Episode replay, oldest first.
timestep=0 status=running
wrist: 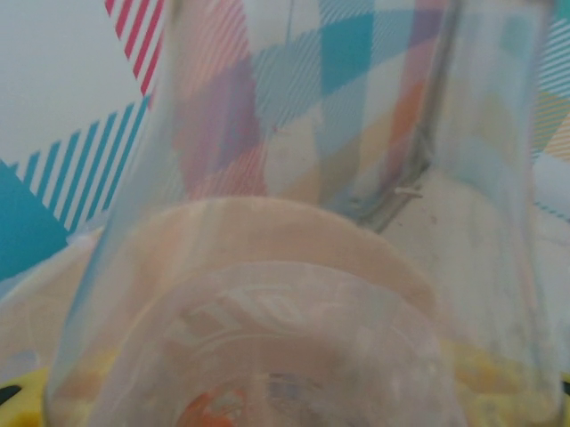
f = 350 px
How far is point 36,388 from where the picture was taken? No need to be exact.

6 cm

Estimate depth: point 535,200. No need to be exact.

57 cm

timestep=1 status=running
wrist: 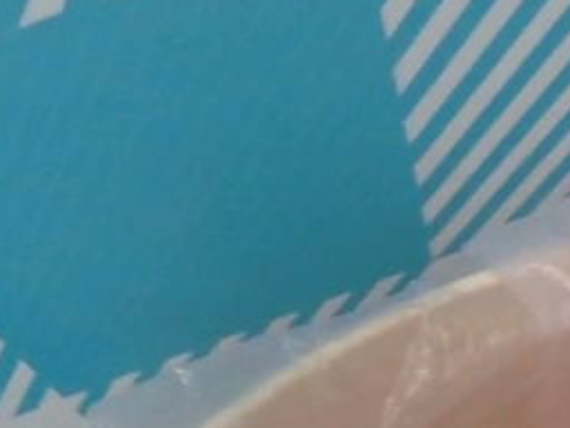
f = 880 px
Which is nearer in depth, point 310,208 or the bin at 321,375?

the bin at 321,375

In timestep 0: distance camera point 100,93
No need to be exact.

21 cm

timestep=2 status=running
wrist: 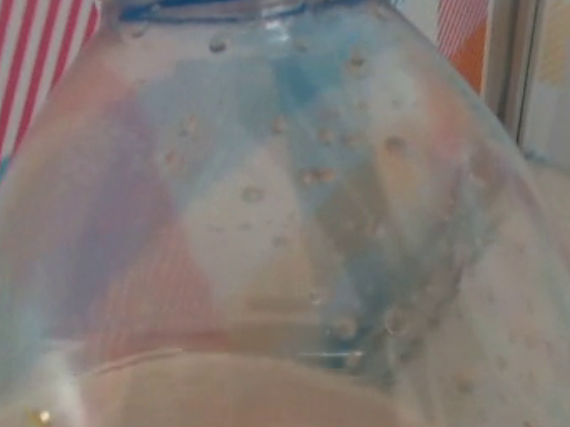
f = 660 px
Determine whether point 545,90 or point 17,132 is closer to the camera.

point 17,132

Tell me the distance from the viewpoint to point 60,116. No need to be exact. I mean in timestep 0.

20 cm

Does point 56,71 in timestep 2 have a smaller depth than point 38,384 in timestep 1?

no

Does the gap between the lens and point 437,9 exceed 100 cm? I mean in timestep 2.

no

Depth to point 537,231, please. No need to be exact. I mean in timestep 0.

53 cm

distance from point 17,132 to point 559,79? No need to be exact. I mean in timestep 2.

51 cm

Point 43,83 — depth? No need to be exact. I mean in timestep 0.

18 cm

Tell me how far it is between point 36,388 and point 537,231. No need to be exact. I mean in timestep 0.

64 cm

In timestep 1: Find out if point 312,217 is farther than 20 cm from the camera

no

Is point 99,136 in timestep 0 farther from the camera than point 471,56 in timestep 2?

no

